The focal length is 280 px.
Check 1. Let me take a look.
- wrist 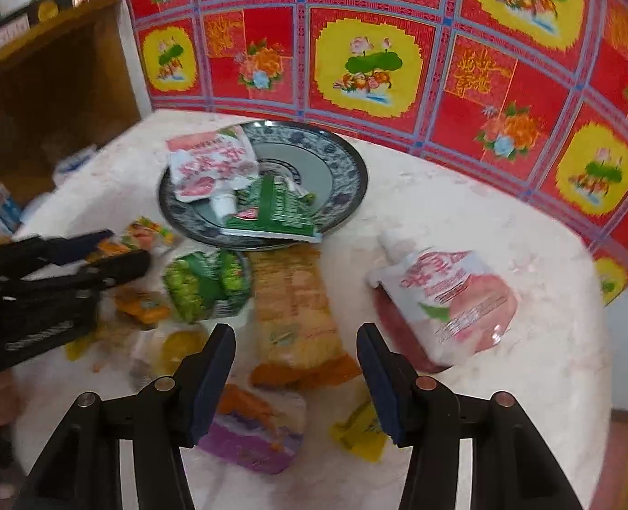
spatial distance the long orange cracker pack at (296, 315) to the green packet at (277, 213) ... 6.2 centimetres
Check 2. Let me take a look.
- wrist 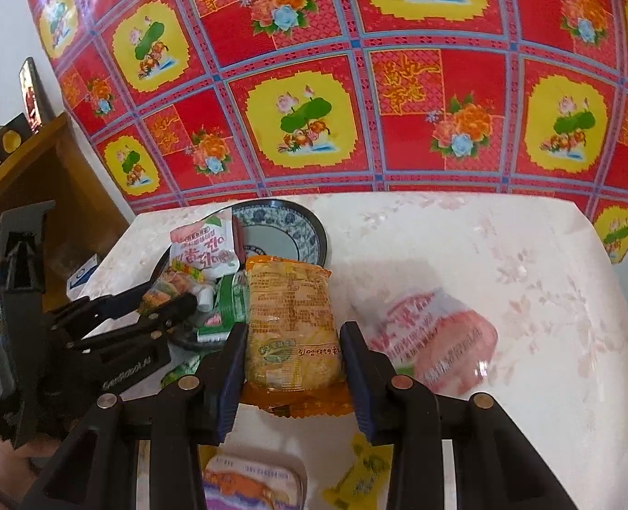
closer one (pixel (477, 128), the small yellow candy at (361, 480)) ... the small yellow candy at (361, 480)
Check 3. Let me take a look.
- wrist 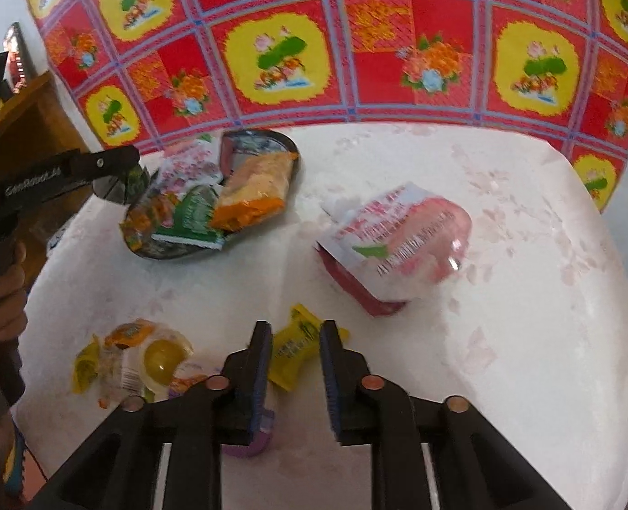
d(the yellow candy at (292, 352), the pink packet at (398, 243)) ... 7.3 centimetres
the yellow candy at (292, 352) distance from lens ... 13.1 centimetres
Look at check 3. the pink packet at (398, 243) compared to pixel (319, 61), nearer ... the pink packet at (398, 243)
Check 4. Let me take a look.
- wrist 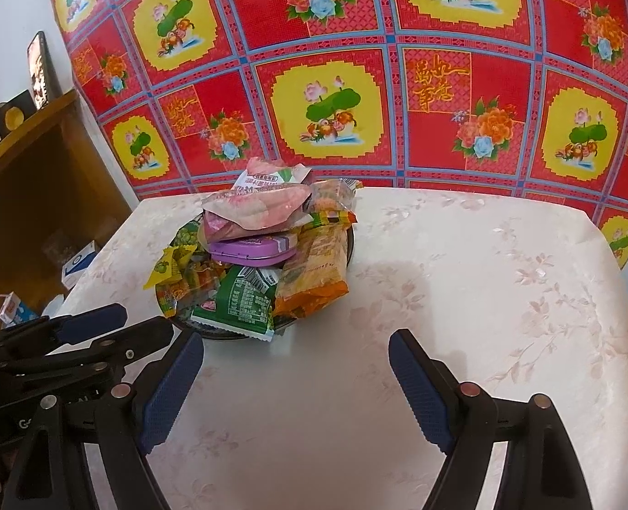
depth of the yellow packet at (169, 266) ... 18.6 centimetres
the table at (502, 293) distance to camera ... 17.1 centimetres
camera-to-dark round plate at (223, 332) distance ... 17.3 centimetres
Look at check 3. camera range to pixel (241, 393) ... 7.3 centimetres
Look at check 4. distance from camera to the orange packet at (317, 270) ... 16.2 centimetres
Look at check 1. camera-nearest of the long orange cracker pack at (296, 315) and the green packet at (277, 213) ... the long orange cracker pack
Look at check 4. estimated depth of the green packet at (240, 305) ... 16.5 centimetres
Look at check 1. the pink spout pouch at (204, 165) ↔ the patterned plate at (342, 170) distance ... 11.6 centimetres
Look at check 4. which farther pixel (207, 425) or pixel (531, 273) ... pixel (531, 273)
